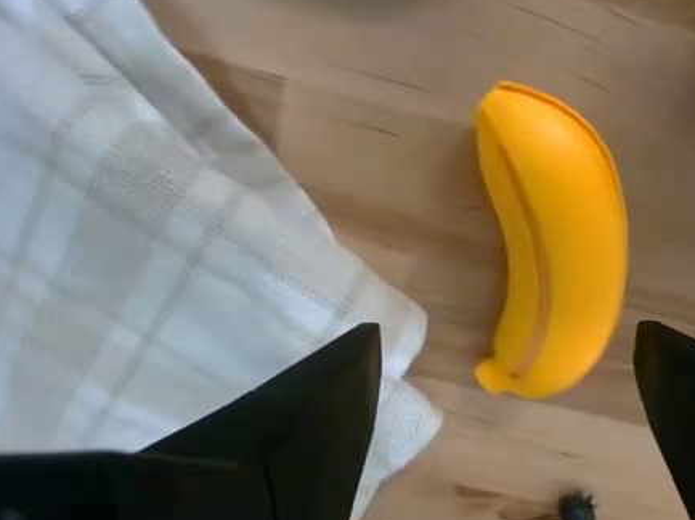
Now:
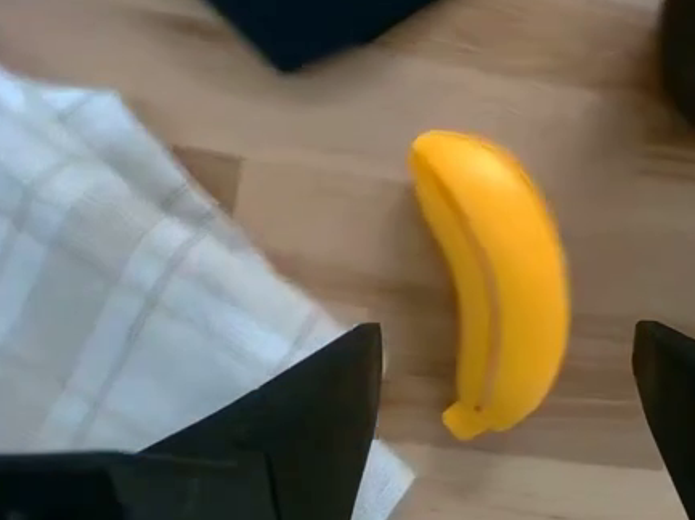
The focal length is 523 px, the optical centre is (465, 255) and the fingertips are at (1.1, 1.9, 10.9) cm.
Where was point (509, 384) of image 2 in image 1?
[548, 363]
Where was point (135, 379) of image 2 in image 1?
[182, 322]
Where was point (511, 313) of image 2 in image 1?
[560, 294]
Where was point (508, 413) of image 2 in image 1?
[542, 386]
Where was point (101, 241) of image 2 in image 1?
[139, 195]
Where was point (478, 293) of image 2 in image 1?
[527, 258]
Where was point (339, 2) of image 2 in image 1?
out of view
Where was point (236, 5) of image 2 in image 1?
out of view
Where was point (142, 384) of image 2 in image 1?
[190, 326]
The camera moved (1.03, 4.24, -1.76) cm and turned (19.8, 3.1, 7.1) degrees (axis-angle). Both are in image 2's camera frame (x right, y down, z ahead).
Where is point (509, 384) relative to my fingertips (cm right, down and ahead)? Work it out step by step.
Same point in image 1: (548, 363)
Lens distortion: small
With the camera's turn undone = (548, 363) rotated by (-19.8, -3.1, -7.1) degrees = (555, 561)
Disparity in y = 561 - 384 = 177 px
Pixels from centre = 561 - 255 = 306 px
Depth = (focal length * move down - pixels from centre * move ahead) / disparity = (523 * 4.24 - 306 * (-1.76)) / 177 = (2217.52 - (-538.56)) / 177 = 2756.08 / 177 = 15.6 cm
Right of the camera = (x - centre x) * depth / focal length = (509 - 465) * 15.6 / 523 = 1.3 cm
Down from the camera = (y - centre y) * depth / focal length = (384 - 255) * 15.6 / 523 = 3.8 cm
From the fingertips = (right, down, depth) - fingertips = (1.3, 3.8, 15.6) - (1.1, 1.9, 10.9) = (0.2, 1.9, 4.7) cm
Would closing now pinch that exact spot? no
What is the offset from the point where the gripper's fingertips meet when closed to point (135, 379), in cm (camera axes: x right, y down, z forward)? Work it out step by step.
Same point in image 1: (182, 322)
Lens distortion: small
With the camera's turn undone = (182, 322) rotated by (-19.8, -3.1, -7.1) degrees = (128, 573)
Disparity in y = 573 - 379 = 194 px
Pixels from centre = 573 - 255 = 318 px
Depth = (focal length * move down - pixels from centre * move ahead) / disparity = (523 * 4.24 - 318 * (-1.76)) / 194 = (2217.52 - (-559.68)) / 194 = 2777.2 / 194 = 14.3 cm
Right of the camera = (x - centre x) * depth / focal length = (135 - 465) * 14.3 / 523 = -9.0 cm
Down from the camera = (y - centre y) * depth / focal length = (379 - 255) * 14.3 / 523 = 3.4 cm
From the fingertips = (right, down, depth) - fingertips = (-9.0, 3.4, 14.3) - (1.1, 1.9, 10.9) = (-10.1, 1.5, 3.4) cm
Would closing now pinch that exact spot? no
